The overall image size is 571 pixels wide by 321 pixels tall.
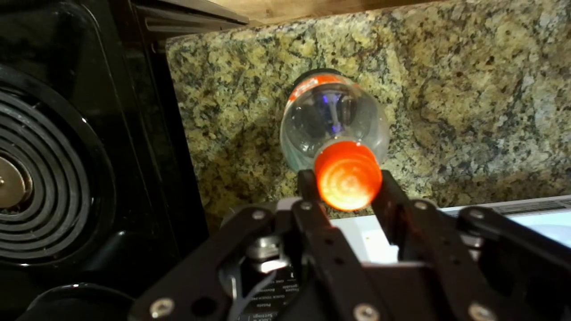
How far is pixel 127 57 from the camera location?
0.952 feet

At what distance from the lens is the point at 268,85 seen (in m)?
0.350

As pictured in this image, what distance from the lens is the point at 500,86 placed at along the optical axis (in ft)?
1.132

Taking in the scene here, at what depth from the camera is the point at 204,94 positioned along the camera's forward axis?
1.164 feet

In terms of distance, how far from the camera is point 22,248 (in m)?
0.352

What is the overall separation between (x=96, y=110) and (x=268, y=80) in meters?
0.169

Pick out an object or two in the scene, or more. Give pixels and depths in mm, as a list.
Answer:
- counter (469, 98): 350 mm
- stove (31, 35): 284 mm

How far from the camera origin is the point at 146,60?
31.8cm

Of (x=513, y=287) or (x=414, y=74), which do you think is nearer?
(x=513, y=287)

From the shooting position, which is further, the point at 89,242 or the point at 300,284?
the point at 89,242

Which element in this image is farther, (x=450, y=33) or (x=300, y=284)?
(x=450, y=33)

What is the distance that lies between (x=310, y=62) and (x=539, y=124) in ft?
0.856

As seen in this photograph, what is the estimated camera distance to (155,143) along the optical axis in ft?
1.059

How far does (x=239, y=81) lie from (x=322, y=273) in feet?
0.968

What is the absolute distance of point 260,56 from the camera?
13.39 inches

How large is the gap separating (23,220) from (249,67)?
0.288m

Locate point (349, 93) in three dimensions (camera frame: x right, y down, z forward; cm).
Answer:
(3.8, -4.2, 20.4)

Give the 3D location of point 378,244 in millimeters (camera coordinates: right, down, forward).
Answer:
(97, 89, 350)
